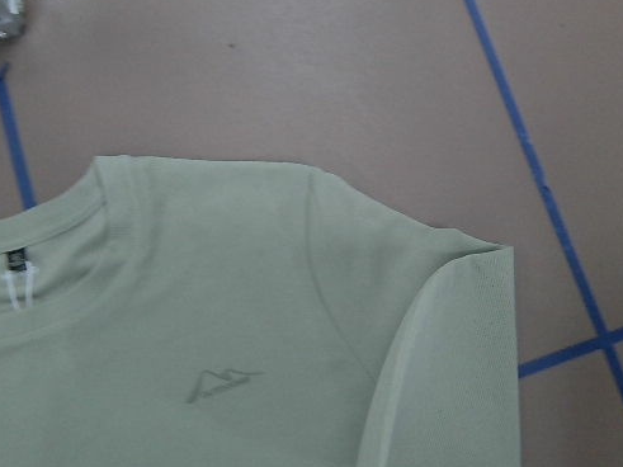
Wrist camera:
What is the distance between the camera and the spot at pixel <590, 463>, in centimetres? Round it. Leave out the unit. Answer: 45
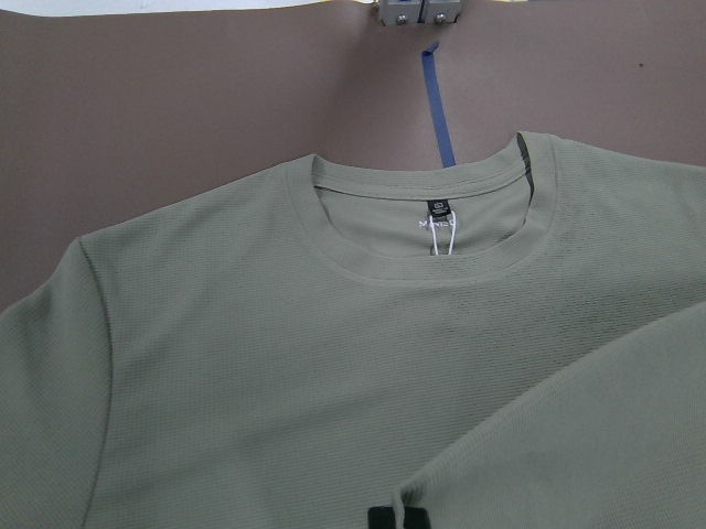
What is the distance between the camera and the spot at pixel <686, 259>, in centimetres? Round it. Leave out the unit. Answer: 36
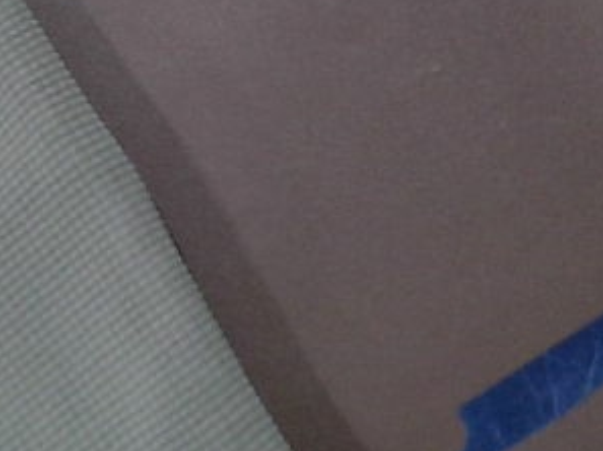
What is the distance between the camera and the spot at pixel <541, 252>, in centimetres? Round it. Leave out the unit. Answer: 17
